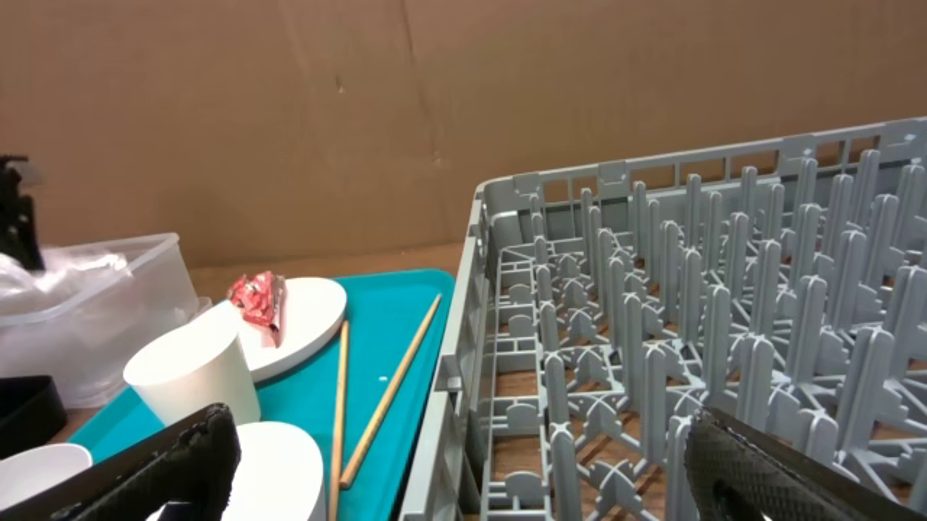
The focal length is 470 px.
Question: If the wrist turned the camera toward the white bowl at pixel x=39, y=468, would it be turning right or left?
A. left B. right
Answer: A

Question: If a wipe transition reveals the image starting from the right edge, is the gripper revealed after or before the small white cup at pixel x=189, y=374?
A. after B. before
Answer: B

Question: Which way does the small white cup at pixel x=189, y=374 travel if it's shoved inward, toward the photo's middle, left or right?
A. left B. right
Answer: B

